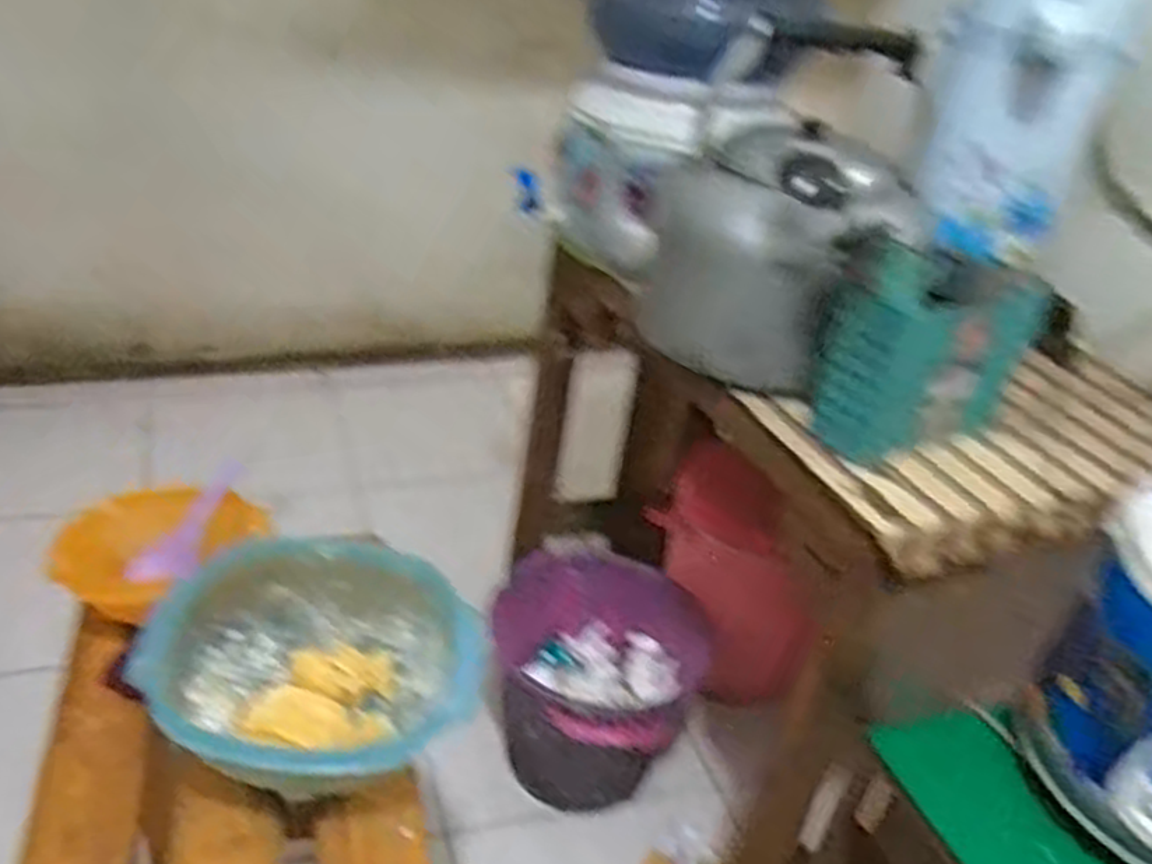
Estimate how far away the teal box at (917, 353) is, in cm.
87.4
